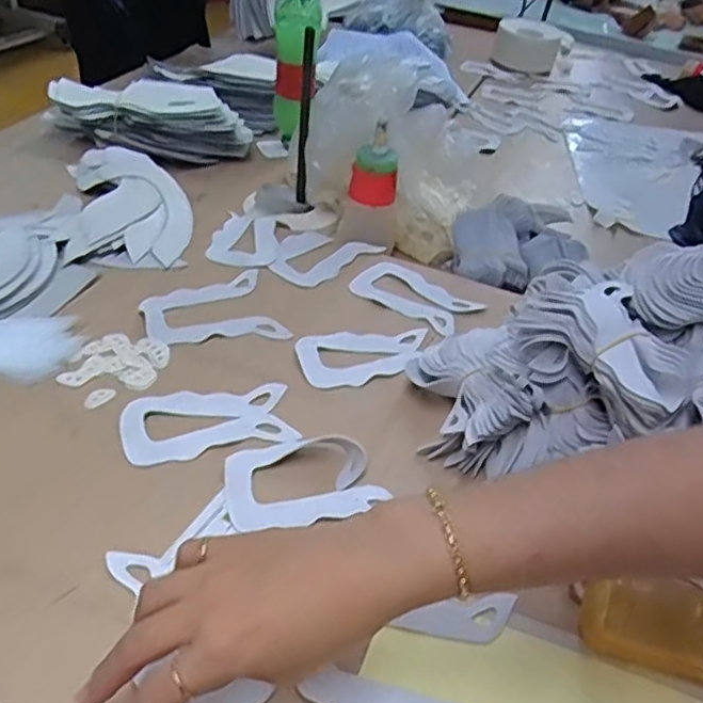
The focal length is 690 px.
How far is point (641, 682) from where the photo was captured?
0.41m

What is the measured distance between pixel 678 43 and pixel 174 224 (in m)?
1.40

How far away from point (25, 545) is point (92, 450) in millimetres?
84

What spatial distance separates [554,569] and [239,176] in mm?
740

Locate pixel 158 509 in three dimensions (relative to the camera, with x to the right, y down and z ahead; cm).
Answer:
(-13.0, 10.6, 46.9)

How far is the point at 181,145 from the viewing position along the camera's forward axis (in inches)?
36.01

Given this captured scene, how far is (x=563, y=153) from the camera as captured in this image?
44.19 inches

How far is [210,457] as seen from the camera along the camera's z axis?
50.4 centimetres

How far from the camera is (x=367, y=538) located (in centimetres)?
32.0

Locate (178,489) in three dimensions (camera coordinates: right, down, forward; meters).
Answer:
(-0.119, 0.095, 0.481)

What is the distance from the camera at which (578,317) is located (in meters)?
0.47

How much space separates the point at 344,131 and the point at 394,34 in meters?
0.81

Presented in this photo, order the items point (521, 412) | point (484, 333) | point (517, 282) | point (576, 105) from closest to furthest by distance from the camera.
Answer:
point (521, 412)
point (484, 333)
point (517, 282)
point (576, 105)

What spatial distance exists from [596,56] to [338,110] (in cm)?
107.7

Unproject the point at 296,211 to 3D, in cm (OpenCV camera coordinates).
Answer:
(-6.5, -16.4, 81.7)

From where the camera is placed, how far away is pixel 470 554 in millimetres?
315

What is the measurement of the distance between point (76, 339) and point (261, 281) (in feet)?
0.62

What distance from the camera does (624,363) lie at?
449 mm

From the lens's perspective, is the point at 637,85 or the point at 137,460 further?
the point at 637,85

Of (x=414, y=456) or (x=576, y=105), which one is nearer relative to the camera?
(x=414, y=456)

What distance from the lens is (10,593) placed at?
41.7 cm

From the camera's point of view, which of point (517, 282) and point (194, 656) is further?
point (517, 282)

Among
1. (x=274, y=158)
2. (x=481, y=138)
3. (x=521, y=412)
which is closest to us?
(x=521, y=412)
